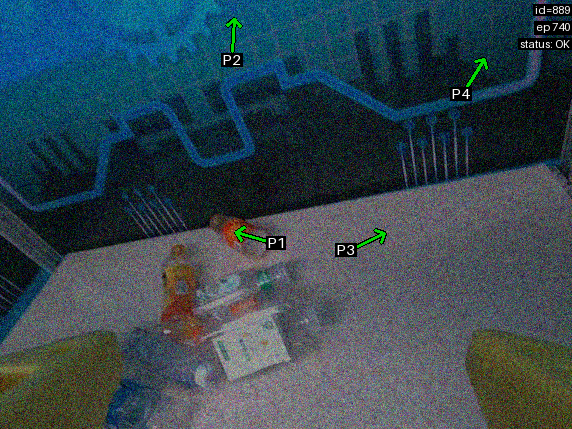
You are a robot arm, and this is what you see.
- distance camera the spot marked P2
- About 52.0 centimeters
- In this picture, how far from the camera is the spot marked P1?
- About 65.2 centimeters
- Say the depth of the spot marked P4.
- About 51.9 centimeters
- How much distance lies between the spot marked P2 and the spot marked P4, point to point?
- About 38.0 centimeters
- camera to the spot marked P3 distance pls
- About 60.9 centimeters
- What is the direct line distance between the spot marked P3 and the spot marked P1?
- About 26.8 centimeters
